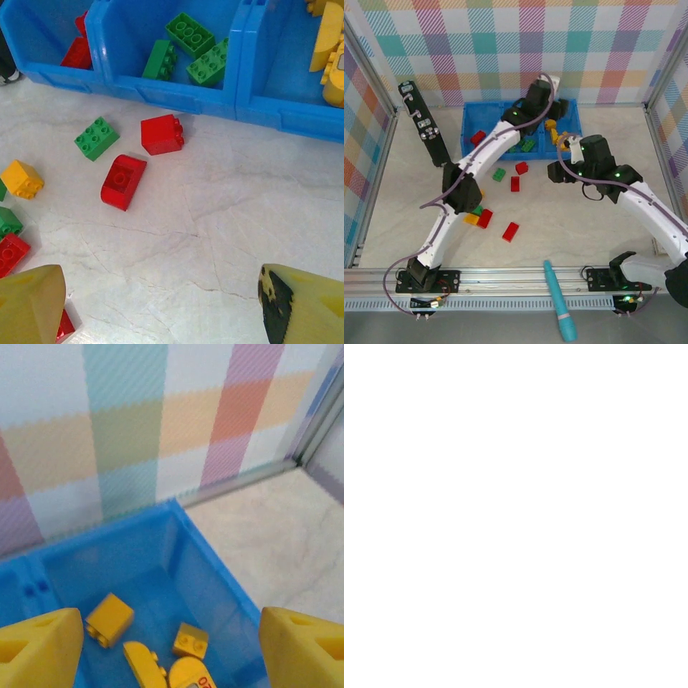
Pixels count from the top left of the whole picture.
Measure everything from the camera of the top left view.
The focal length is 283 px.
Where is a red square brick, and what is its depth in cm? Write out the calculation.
Pixel: (162, 134)
Edges: (141, 139), (183, 130)
Apparent span = sqrt((183 - 141)**2 + (139 - 130)**2) = 43 px
Physical span ~ 5.0 cm
Distance from the camera = focal length * physical span / apparent span = 283 * 5.0 / 43 = 32.9 cm
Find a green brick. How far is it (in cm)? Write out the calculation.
Pixel: (97, 138)
Edges: (82, 152), (110, 126)
Apparent span = sqrt((110 - 82)**2 + (152 - 126)**2) = 38 px
Physical span ~ 4.8 cm
Distance from the camera = focal length * physical span / apparent span = 283 * 4.8 / 38 = 35.7 cm
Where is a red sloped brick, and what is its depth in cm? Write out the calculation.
Pixel: (121, 181)
Edges: (111, 205), (133, 156)
Apparent span = sqrt((133 - 111)**2 + (205 - 156)**2) = 54 px
Physical span ~ 6.1 cm
Distance from the camera = focal length * physical span / apparent span = 283 * 6.1 / 54 = 32.0 cm
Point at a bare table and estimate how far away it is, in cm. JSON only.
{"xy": [253, 215], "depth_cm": 28.3}
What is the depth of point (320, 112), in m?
0.237
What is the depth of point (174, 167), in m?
0.327
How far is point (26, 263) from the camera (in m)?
0.350
